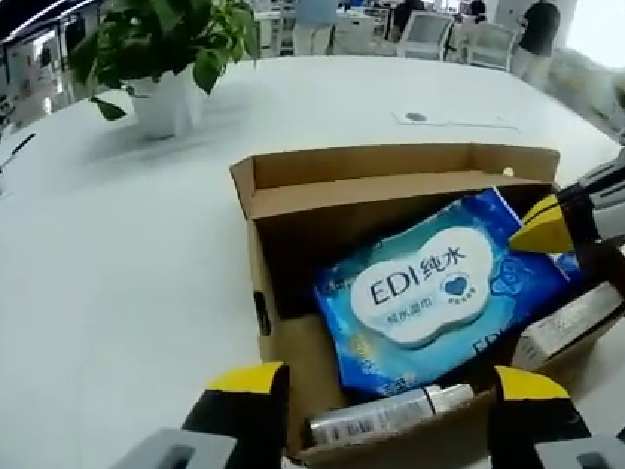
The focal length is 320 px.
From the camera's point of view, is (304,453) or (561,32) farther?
(561,32)

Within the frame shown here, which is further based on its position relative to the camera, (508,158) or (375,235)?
(508,158)

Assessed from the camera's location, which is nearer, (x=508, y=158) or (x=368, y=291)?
(x=368, y=291)

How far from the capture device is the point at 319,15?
2230mm

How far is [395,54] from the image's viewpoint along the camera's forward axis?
2.240m

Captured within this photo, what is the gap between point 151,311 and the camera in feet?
0.884

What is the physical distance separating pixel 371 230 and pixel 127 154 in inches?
19.67

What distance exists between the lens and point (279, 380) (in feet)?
0.331

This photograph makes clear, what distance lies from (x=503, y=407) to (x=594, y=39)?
545.2 cm

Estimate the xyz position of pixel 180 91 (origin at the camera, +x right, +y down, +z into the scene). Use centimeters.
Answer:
(-24.5, -23.9, 47.7)

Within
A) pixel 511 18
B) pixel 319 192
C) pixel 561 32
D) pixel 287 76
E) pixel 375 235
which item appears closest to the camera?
pixel 375 235

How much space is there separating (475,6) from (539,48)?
0.833 metres

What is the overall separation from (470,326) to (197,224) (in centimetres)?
30.5

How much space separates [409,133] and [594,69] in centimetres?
472.1

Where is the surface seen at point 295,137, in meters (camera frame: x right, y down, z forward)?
(-0.033, -0.157, 0.501)

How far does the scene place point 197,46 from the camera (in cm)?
40.2

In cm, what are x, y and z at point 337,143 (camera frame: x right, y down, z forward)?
(3.5, -14.2, 48.1)

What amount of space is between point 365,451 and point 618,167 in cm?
27.2

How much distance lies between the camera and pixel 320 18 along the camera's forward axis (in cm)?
227.1

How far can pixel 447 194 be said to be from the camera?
235 mm

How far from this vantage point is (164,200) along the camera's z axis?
0.392 m

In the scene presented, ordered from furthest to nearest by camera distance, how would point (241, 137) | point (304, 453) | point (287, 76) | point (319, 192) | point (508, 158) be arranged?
point (287, 76) > point (241, 137) > point (508, 158) > point (319, 192) > point (304, 453)

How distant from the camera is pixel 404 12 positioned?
2071 mm
